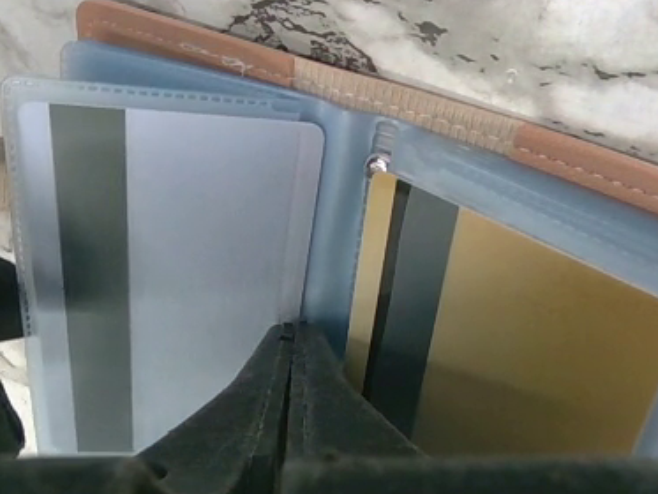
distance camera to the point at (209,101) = 4.8 in
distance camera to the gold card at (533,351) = 4.0 in
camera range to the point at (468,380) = 4.4 in
